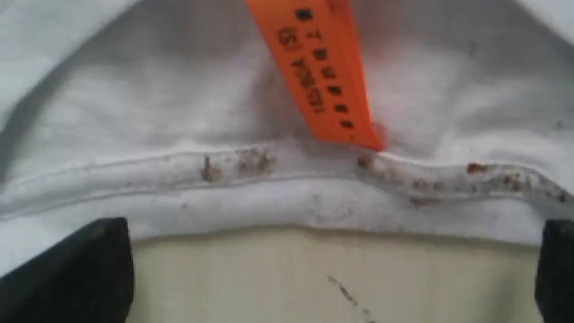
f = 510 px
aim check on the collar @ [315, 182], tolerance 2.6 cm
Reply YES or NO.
YES.
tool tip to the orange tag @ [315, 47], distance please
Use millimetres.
Around 50 mm.
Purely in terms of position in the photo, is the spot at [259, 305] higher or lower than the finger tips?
Lower.
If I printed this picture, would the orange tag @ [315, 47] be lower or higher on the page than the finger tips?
Higher.
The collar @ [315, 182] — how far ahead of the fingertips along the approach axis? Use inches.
Around 0.5 in.
